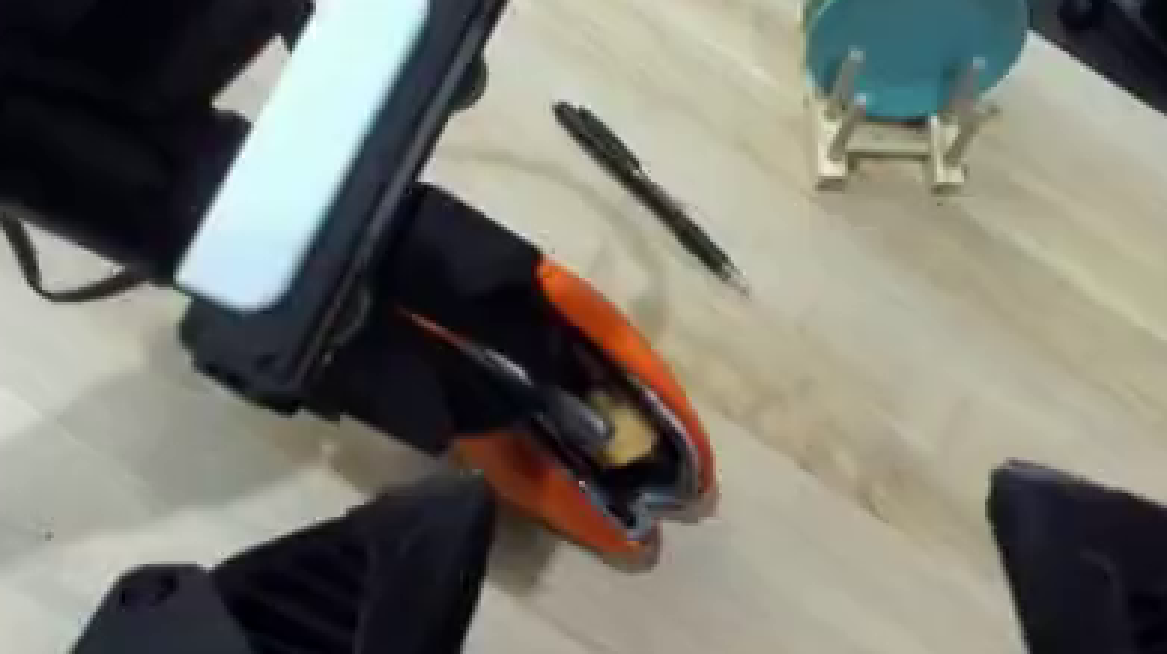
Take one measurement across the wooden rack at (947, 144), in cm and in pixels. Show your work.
Physical size ≈ 9.6 cm
Edges: (812, 120), (979, 124)
Size in the image = √((979 - 812)² + (124 - 120)²) = 167 px
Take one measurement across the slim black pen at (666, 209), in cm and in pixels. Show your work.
Physical size ≈ 14.6 cm
Edges: (558, 101), (748, 291)
Size in the image = √((748 - 558)² + (291 - 101)²) = 269 px
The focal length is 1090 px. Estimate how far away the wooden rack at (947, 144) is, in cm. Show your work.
Distance from the camera = focal length × physical size / size in the image = 1090 × 9.6 / 167 = 62.7 cm
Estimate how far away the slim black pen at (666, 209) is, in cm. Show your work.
Distance from the camera = focal length × physical size / size in the image = 1090 × 14.6 / 269 = 59.2 cm
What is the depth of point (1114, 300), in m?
0.621
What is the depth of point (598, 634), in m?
0.529
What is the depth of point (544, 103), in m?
0.601
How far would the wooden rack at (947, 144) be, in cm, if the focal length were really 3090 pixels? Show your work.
Distance from the camera = focal length × physical size / size in the image = 3090 × 9.6 / 167 = 177.6 cm
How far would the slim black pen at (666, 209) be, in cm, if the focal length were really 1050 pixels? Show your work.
Distance from the camera = focal length × physical size / size in the image = 1050 × 14.6 / 269 = 57.0 cm
